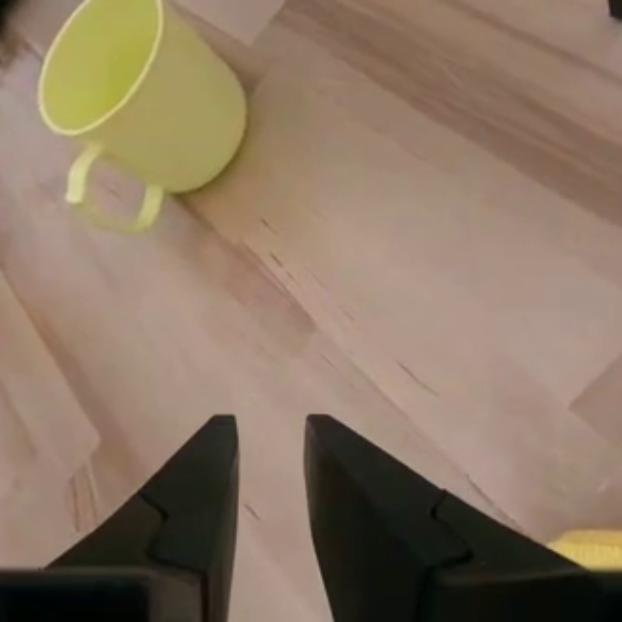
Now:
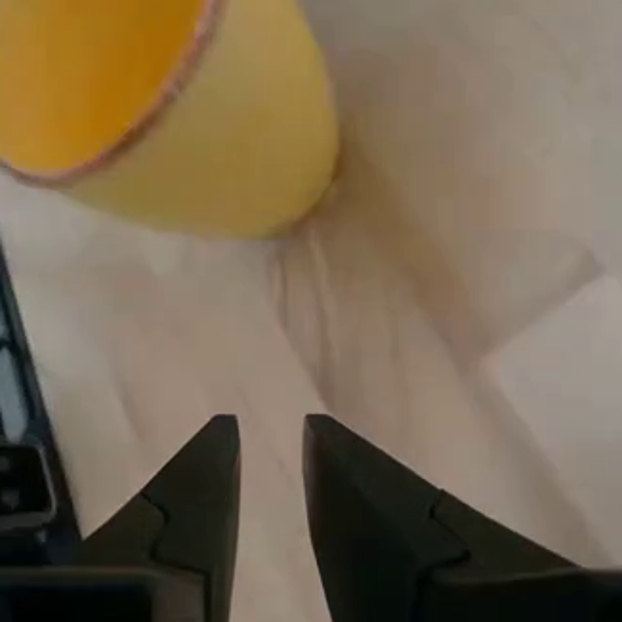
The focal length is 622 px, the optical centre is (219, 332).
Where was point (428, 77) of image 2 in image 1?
[141, 374]
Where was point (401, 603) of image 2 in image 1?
on the gripper
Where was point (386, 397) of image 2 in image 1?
hidden
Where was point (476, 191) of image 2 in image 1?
[167, 441]
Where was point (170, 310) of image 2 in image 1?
[10, 520]
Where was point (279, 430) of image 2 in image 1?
hidden
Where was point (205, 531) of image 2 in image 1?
on the gripper
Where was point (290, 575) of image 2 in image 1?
out of view
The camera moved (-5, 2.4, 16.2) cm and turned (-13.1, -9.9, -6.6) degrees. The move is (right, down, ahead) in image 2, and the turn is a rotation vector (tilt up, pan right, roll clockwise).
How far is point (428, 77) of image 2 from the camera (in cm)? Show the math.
Match in image 1: (141, 374)
Lens distortion: small
Without the rotation = (141, 374) rotated by (13.1, 9.9, 6.6) degrees = (253, 228)
Parallax in x = 253 - 428 = -175 px
Pixels from centre = 253 - 219 = 34 px
Depth = (focal length · move right - pixels from centre · move ahead) / parallax = (622 · (-5) - 34 · 16.2) / (-175) = (-3110 - 550.8) / (-175) = -3660.8 / (-175) = 20.9 cm
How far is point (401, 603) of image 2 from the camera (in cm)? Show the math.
Match in image 1: it moves with the camera, so can't triangulate
Depth ≈ 6.5 cm
